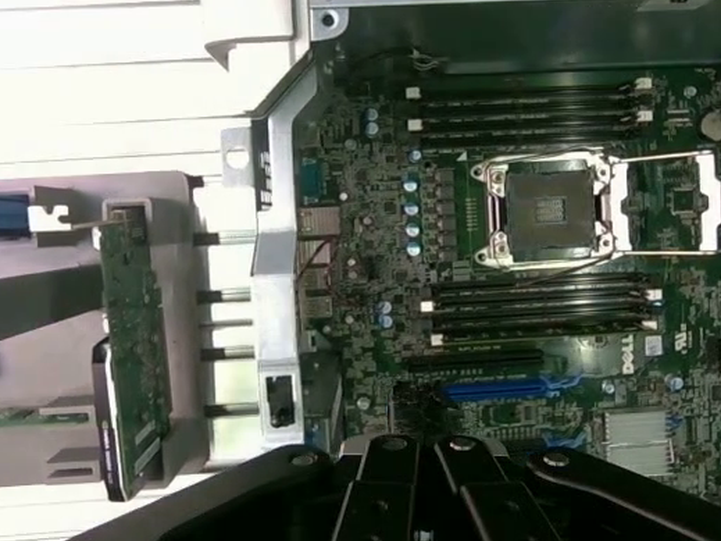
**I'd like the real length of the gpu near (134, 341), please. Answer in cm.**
approx. 16.7 cm

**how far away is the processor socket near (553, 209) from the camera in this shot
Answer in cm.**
approx. 36.0 cm

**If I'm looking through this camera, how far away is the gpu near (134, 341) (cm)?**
approx. 31.6 cm

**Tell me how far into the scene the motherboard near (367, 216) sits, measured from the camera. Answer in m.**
approx. 0.358 m

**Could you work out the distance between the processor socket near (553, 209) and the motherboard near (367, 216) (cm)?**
approx. 12.2 cm

